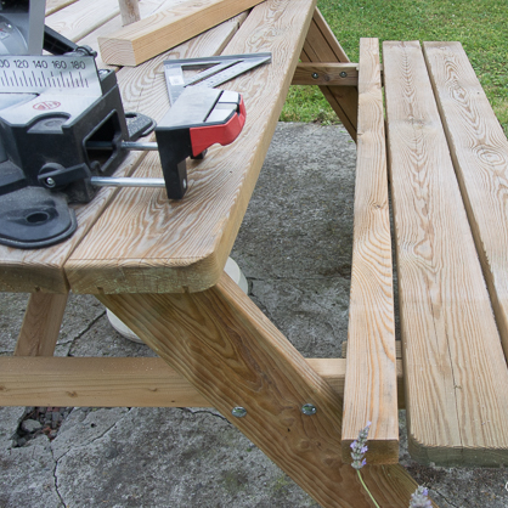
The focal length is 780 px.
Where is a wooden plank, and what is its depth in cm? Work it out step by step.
Position in the image: (441, 289)
Edge pixels: (398, 45), (474, 464)
Span in the image = √((474 − 398)² + (464 − 45)²) = 426 px
Actual span ≈ 76.3 cm
Depth = focal length × actual span / span in the image = 780 × 76.3 / 426 = 139.7 cm
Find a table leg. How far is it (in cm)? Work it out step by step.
Position in the image: (327, 55)
Edge pixels: (315, 7), (356, 140)
Span in the image = √((356 − 315)² + (140 − 7)²) = 139 px
Actual span ≈ 53.6 cm
Depth = focal length × actual span / span in the image = 780 × 53.6 / 139 = 300.8 cm
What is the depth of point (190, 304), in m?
1.24
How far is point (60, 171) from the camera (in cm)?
114.1
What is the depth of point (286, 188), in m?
3.13
